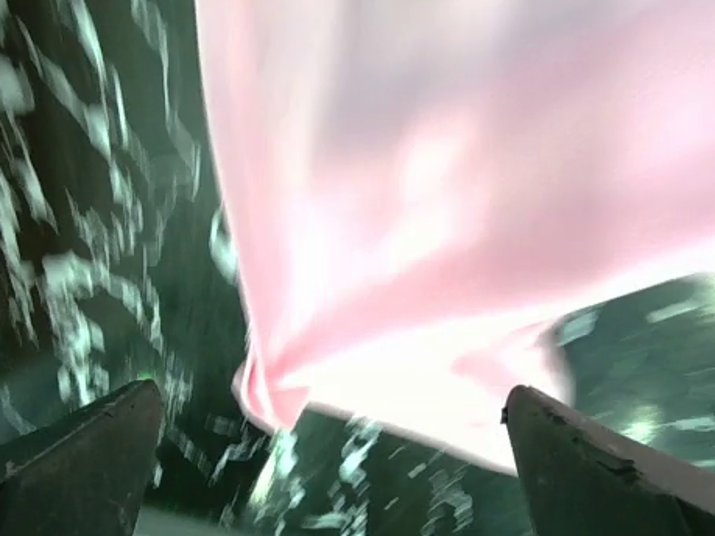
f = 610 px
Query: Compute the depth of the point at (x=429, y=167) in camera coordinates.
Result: 20.3 cm.
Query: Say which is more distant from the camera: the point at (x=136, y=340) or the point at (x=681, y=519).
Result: The point at (x=136, y=340).
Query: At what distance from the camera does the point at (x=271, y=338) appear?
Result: 24.6 cm.
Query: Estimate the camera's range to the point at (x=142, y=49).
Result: 19.8 cm.
